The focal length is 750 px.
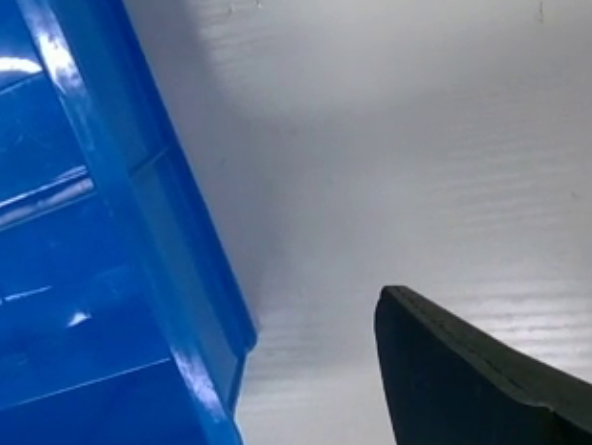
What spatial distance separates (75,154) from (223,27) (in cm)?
7.3

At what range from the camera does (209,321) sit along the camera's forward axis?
0.794 feet

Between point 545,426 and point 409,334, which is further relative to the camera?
point 409,334

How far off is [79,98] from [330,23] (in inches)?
4.18

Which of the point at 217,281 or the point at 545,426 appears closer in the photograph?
the point at 545,426

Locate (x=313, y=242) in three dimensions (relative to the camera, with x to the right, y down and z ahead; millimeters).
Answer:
(6, 7, 285)

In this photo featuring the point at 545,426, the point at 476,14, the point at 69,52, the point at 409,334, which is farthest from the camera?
the point at 476,14

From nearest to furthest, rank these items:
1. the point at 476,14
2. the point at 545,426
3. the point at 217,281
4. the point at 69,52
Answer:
1. the point at 545,426
2. the point at 69,52
3. the point at 476,14
4. the point at 217,281

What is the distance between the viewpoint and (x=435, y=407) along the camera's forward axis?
0.115 m

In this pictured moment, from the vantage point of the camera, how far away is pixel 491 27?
262mm

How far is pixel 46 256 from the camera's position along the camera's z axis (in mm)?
288

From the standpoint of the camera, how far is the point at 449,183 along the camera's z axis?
27.7 cm

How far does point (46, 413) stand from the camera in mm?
289

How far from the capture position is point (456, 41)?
0.264 m

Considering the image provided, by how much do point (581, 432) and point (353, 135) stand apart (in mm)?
202

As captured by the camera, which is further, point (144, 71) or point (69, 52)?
point (144, 71)

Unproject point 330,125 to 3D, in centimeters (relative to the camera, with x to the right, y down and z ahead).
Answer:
(1.2, -3.5, 27.3)

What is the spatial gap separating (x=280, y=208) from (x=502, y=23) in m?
0.099

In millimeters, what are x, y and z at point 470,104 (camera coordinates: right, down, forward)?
(59, -41, 269)

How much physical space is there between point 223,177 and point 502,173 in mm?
99

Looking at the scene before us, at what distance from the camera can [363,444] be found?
0.307 metres

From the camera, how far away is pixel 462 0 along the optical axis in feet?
0.853
